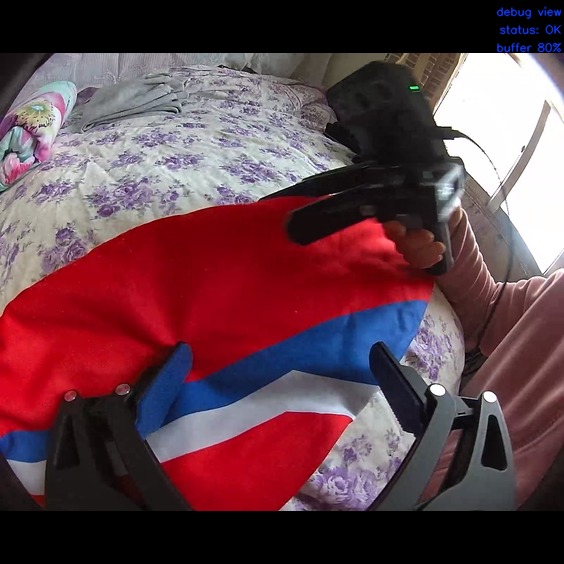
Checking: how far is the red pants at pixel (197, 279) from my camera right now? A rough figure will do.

It's roughly 122 millimetres from the lens.

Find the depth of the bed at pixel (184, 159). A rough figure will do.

About 218 millimetres.

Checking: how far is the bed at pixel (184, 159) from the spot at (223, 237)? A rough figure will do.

Best guess: 170 millimetres.

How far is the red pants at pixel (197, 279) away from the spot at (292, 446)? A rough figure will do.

About 108 millimetres apart.

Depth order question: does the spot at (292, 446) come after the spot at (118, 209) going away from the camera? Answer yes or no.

No

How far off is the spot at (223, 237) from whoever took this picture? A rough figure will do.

It's about 137 millimetres away.

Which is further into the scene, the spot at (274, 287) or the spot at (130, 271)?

The spot at (274, 287) is deeper.

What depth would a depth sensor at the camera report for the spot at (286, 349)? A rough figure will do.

That's 121 millimetres.

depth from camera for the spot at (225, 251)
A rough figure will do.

The depth is 134 millimetres.

